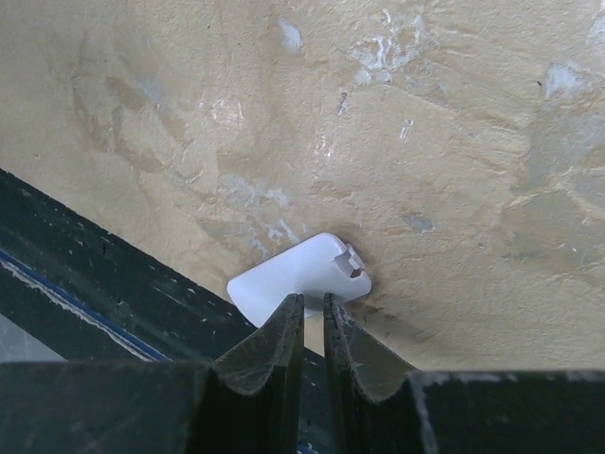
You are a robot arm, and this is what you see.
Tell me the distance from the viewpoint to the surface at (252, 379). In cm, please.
7.3 cm

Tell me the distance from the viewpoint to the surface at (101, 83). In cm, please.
16.6 cm

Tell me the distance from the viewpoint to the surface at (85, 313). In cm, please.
22.9 cm

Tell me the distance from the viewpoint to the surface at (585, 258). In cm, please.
11.4 cm

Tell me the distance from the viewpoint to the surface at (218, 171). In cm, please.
15.7 cm

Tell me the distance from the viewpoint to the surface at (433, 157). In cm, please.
12.2 cm

